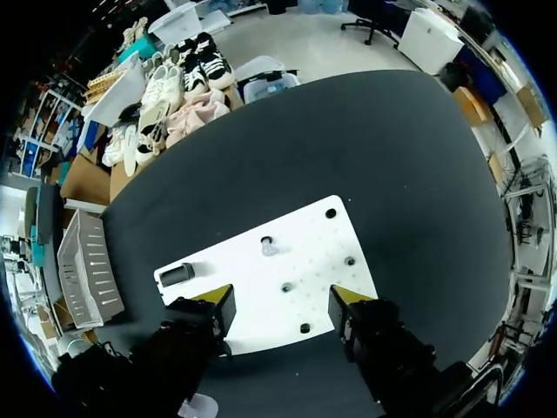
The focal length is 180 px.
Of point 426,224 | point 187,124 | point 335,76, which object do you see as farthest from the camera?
point 187,124

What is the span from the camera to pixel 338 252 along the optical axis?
0.677ft

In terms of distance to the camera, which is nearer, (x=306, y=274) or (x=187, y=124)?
(x=306, y=274)

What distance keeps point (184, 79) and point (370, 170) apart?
76.1 cm

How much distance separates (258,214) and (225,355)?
224 mm

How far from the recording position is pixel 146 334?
237 mm

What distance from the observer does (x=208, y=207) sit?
9.41 inches

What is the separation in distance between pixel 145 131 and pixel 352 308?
0.707 m

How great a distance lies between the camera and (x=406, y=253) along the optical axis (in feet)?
0.664

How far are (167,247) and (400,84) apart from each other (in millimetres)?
503

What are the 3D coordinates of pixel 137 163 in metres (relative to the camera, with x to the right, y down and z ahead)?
(-0.540, -0.207, 0.507)

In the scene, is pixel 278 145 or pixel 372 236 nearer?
pixel 372 236

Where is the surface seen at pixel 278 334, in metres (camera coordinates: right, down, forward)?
(-0.006, 0.151, 0.205)

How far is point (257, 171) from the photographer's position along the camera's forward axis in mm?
235

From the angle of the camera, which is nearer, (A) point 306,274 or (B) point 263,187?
(A) point 306,274

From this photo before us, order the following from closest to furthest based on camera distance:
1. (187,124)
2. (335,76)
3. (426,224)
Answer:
(426,224) < (335,76) < (187,124)

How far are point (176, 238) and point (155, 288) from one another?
106 mm

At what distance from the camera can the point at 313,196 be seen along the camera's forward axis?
0.735 ft

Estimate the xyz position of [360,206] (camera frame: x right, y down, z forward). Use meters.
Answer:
(0.098, -0.015, 0.216)

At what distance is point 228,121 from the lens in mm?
250

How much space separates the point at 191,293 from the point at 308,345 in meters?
0.178

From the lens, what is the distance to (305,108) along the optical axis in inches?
9.34

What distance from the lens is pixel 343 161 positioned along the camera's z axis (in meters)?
0.224
